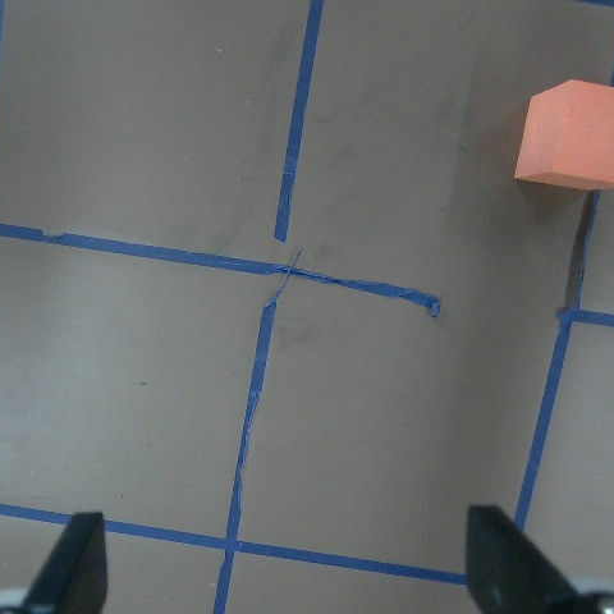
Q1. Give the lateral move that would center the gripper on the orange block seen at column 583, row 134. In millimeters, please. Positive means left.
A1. -220

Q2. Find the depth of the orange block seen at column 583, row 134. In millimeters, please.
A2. 401

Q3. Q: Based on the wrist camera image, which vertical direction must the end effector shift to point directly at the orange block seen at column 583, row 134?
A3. up

